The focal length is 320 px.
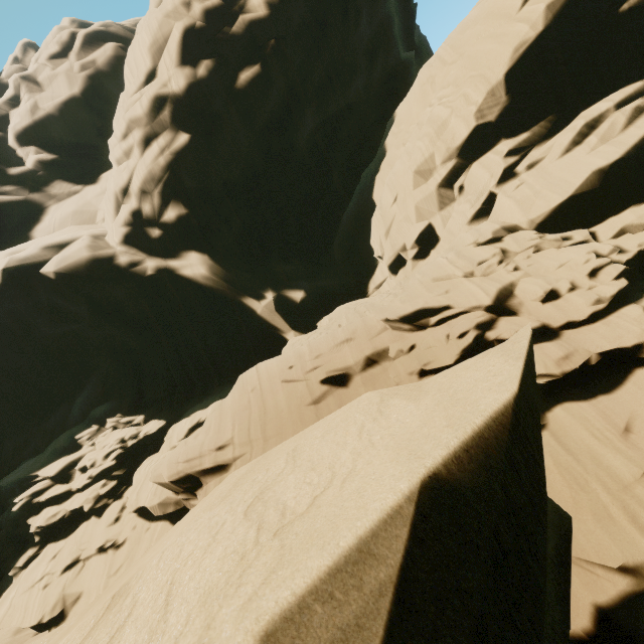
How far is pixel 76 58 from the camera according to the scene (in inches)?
1368

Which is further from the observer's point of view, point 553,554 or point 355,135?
point 355,135

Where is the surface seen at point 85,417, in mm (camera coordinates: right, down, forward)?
(-16007, 6423, 21750)

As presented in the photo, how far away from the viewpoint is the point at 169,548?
1229 mm

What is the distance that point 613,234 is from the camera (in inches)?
424

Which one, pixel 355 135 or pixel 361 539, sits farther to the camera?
pixel 355 135

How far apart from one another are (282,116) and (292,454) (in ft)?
91.7

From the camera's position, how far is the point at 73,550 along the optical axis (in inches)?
583

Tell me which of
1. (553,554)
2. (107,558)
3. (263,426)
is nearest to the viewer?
(553,554)

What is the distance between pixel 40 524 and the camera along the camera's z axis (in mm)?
15719

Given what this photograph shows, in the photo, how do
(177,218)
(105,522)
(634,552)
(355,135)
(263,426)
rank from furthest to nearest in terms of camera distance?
1. (355,135)
2. (177,218)
3. (105,522)
4. (263,426)
5. (634,552)

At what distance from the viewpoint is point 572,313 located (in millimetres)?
8742

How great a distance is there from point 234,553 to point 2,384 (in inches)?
1206

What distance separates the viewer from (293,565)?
78 centimetres

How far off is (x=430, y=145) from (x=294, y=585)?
1678 centimetres

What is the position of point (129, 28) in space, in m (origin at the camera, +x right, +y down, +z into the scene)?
(-21.49, -32.71, 35.91)

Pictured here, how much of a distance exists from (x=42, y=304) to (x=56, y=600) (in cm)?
1727

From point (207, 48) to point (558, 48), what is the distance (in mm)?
23185

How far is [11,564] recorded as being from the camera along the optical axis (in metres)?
15.8

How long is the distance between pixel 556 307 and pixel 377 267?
12.4 meters

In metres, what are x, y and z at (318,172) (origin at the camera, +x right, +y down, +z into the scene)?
(-0.29, -12.09, 26.06)

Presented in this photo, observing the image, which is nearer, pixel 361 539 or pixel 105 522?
pixel 361 539

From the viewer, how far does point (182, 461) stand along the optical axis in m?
13.3
